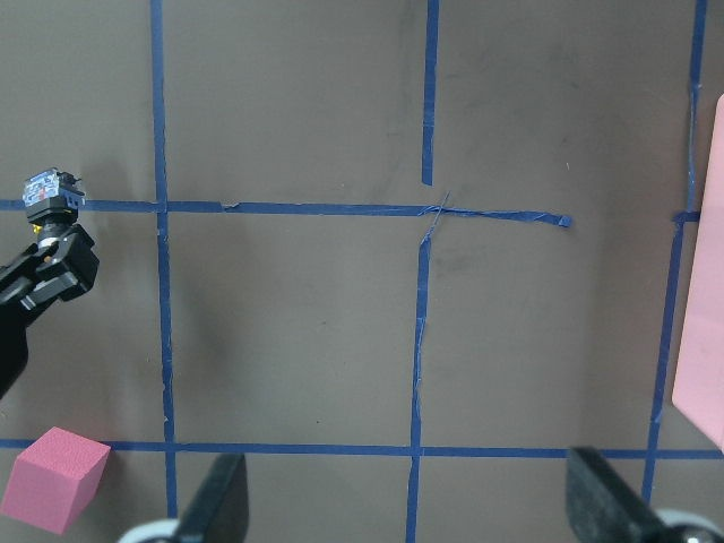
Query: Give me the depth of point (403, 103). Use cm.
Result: The depth is 46.7 centimetres.
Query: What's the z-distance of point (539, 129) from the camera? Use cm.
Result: 47.1 centimetres.
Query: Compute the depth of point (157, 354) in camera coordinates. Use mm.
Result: About 504 millimetres.
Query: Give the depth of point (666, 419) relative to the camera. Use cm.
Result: Approximately 51.6 centimetres.
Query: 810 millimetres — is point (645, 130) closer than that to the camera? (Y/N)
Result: Y
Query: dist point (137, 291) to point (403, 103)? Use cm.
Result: ~30.1 centimetres
